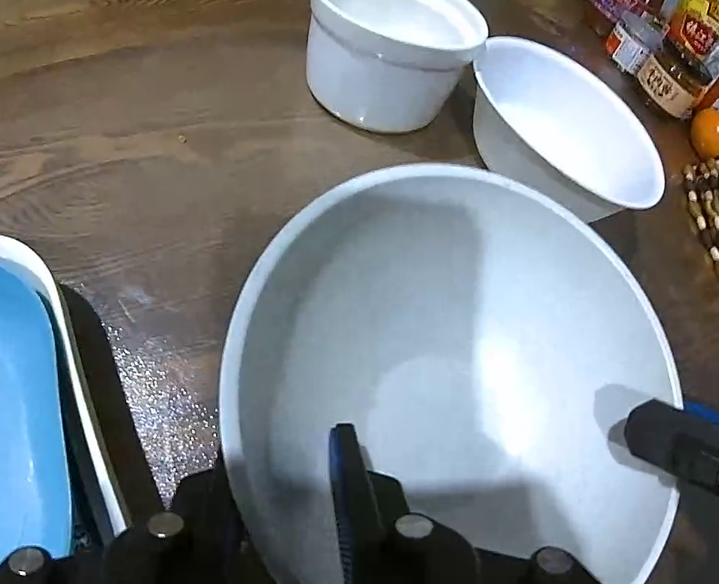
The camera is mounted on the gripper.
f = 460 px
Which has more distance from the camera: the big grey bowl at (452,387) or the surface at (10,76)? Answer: It's the surface at (10,76).
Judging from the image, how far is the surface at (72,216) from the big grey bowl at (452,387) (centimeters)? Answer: Looks like 15.5 centimeters.
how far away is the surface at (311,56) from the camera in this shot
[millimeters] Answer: Maybe 190 millimeters.
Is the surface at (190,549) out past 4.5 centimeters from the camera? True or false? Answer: true
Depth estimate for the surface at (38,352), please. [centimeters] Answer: 10.4 centimeters, roughly.
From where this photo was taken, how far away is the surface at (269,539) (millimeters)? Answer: Its depth is about 78 millimeters.
